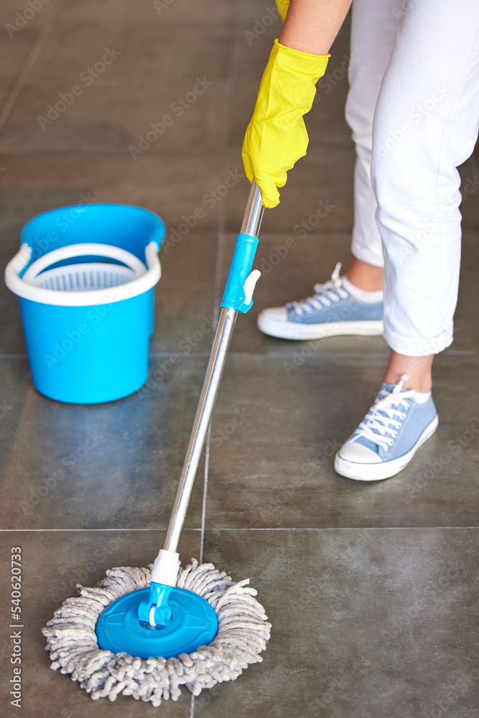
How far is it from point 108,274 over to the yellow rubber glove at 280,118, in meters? About 0.691 meters, straight-line.
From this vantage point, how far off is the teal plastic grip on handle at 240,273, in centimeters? It's roughly 178.1 centimeters from the lens.
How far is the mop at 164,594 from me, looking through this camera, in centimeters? The depth is 173.8 centimeters.
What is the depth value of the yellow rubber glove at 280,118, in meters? The depth is 1.813 meters.
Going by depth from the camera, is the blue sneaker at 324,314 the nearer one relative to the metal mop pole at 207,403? Nope
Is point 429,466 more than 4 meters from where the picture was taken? Nope
